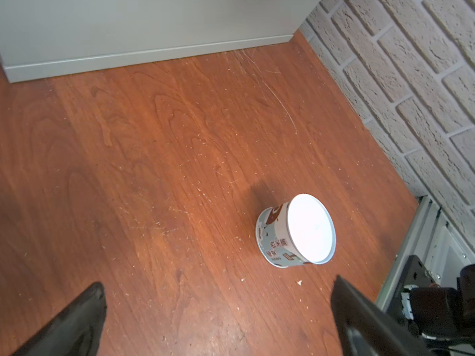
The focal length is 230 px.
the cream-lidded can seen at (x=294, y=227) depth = 25.7 cm
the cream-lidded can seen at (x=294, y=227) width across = 9.7 cm
